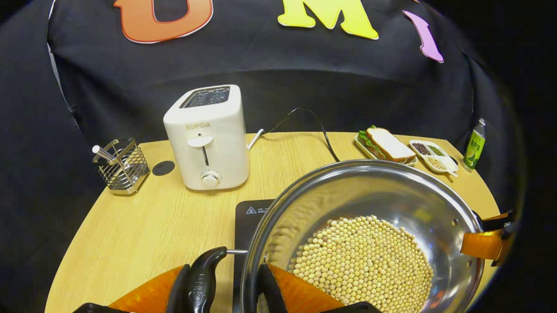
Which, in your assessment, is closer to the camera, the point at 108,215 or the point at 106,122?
the point at 108,215

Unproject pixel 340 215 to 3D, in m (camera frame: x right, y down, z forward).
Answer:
(0.072, 0.071, 0.210)

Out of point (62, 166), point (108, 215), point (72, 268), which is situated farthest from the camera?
point (62, 166)

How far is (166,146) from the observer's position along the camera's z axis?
16.97 inches

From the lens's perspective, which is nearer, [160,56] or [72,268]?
[72,268]

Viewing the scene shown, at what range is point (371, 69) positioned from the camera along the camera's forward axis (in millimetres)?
521

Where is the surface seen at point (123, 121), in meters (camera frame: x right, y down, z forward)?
(-0.431, -0.137, 0.442)

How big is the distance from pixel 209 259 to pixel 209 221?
146 mm

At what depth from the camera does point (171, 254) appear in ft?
0.640

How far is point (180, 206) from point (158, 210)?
0.119ft

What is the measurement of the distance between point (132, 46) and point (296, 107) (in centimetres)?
49.2

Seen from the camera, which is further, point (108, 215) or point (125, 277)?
point (108, 215)

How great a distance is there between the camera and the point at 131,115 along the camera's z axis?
443 millimetres

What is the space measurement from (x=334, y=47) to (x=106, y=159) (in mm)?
615

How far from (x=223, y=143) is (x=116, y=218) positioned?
0.227 m

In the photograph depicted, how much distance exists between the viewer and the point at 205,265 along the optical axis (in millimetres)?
108

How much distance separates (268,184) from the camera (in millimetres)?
338

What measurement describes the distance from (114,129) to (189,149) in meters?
0.414

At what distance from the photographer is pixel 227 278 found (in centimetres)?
16.8

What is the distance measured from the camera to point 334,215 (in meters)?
0.207

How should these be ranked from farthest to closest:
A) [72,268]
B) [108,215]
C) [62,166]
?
1. [62,166]
2. [108,215]
3. [72,268]

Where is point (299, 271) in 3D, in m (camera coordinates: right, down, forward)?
(0.026, 0.118, 0.157)

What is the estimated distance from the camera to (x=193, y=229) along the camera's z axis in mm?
236
